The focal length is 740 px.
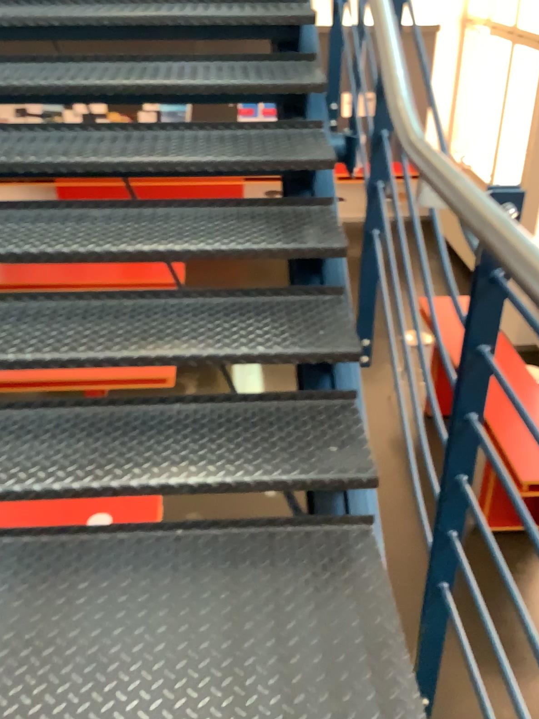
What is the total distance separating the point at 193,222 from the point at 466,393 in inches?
45.2

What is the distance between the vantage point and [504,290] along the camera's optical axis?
1.13 metres

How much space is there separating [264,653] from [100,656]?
0.33 m

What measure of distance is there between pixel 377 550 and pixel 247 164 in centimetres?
119

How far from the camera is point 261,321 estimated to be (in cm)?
203

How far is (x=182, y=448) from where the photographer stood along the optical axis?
1822mm

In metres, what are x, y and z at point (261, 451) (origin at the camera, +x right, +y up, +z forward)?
(-0.02, -0.23, 1.83)

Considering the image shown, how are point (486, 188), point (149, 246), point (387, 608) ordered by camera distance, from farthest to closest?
point (149, 246) > point (387, 608) > point (486, 188)

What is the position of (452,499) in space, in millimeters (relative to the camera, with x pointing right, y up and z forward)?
(330, -252, 1351)

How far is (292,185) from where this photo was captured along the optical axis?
2.27 meters

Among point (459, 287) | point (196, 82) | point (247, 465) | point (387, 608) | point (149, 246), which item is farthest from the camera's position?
point (196, 82)

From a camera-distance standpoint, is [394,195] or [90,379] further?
[90,379]

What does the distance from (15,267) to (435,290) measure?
1256mm

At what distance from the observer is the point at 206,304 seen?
209 cm

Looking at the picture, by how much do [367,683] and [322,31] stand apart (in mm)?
2053

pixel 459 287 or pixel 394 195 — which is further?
pixel 394 195

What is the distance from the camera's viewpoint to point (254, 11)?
2741 millimetres

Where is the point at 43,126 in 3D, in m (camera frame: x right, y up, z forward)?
(-0.73, 0.75, 2.32)

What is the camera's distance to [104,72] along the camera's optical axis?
251 centimetres

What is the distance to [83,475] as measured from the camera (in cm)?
172

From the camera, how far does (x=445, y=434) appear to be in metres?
1.33

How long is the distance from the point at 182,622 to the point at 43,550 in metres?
0.40

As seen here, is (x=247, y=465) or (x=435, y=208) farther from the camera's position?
(x=247, y=465)
